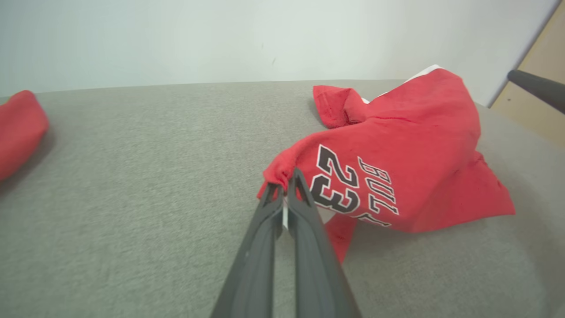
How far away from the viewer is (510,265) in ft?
0.559

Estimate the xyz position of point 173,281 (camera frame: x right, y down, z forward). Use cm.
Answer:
(-7.1, 7.4, 13.6)

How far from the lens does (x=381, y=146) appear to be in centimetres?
16.5

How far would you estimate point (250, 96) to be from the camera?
0.339 meters

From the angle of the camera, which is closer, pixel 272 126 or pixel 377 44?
pixel 272 126

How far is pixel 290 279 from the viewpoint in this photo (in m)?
0.146

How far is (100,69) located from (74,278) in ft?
1.609

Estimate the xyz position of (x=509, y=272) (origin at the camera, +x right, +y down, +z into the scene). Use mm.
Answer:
(192, 88, 166)

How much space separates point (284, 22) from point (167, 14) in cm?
26.3

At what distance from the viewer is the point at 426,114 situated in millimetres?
203

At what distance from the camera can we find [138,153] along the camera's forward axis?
208mm

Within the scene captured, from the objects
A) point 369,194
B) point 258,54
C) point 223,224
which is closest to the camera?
point 369,194

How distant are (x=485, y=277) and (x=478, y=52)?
3.537 feet

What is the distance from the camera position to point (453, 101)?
0.211 m

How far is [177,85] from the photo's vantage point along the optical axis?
1.146 feet

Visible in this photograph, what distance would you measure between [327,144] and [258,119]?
0.164m

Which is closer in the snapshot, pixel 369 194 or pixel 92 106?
pixel 369 194
